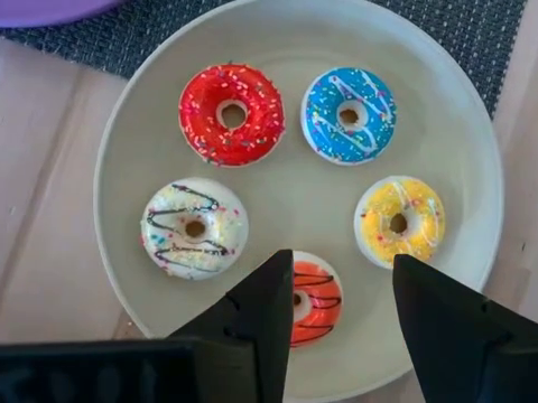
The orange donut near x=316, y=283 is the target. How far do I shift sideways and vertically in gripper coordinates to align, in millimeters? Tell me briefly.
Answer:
Go 10 mm to the left and 41 mm down.
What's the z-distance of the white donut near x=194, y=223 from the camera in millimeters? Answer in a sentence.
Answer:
By my estimate, the white donut near x=194, y=223 is 171 mm from the camera.
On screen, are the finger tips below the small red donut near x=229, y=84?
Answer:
Yes.
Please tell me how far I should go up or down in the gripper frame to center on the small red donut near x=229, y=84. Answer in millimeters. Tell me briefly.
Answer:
Shift 51 mm up.
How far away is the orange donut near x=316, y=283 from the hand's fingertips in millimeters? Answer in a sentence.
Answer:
The gap between the jaw tips and the orange donut near x=316, y=283 is about 71 mm.
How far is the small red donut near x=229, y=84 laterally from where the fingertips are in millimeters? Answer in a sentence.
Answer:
The horizontal offset in the image from the tool tip to the small red donut near x=229, y=84 is 51 mm to the left.
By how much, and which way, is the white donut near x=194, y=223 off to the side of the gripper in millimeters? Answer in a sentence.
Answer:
The horizontal offset in the image from the tool tip to the white donut near x=194, y=223 is 68 mm to the left.
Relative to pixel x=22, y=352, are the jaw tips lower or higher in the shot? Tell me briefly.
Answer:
In the shot, the jaw tips appear higher than pixel x=22, y=352.
